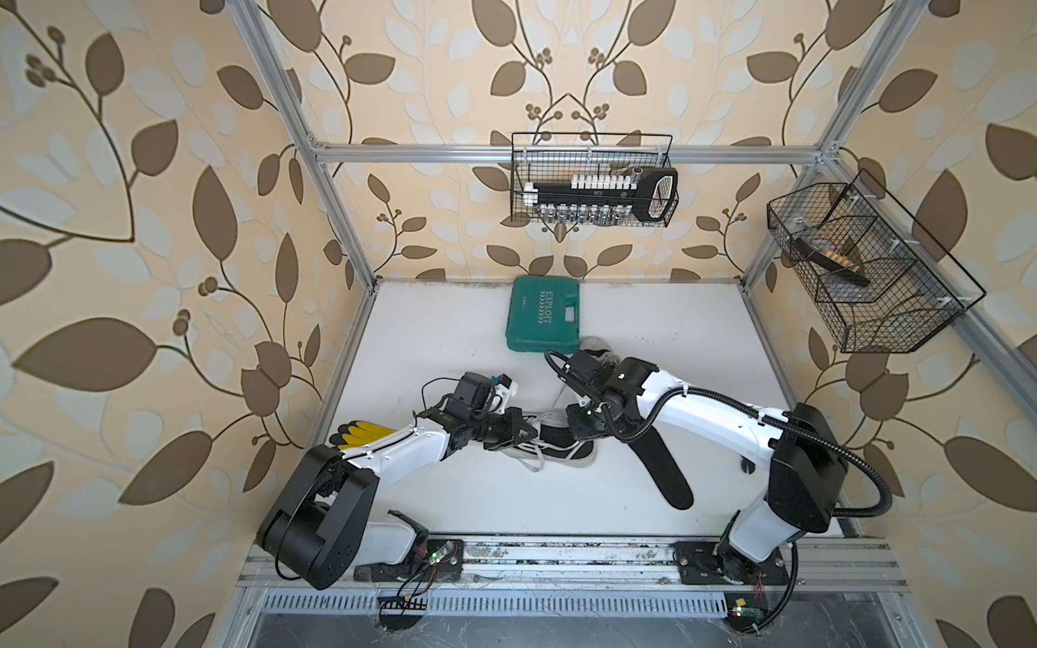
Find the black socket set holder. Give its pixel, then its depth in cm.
(650, 194), 84.9 cm
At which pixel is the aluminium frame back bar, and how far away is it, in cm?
(328, 152), 92.9 cm
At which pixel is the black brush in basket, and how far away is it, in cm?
(850, 271), 76.6 cm
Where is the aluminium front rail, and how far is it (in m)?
(357, 594), 0.724 m
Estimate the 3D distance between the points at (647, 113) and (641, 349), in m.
0.57
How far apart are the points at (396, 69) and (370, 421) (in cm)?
76.7
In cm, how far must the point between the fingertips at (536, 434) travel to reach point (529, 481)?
10.7
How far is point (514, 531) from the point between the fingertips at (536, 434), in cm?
19.1
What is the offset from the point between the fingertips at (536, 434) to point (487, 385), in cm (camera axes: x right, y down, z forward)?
-8.8, -12.5, -12.3
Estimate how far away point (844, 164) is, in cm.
88.8
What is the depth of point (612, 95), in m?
0.85
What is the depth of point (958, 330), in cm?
61.9
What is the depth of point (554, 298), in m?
1.12
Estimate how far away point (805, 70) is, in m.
0.81
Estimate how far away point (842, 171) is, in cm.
87.3
